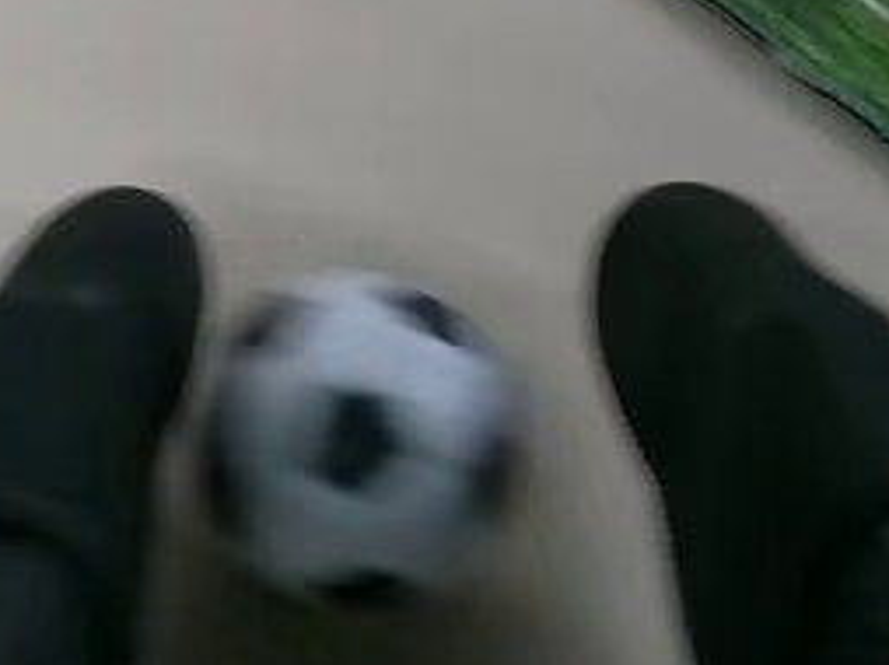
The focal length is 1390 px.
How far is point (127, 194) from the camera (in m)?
0.12
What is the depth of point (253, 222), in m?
0.12
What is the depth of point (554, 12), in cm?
14.1
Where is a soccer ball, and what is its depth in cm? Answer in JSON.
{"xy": [362, 456], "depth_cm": 9.6}
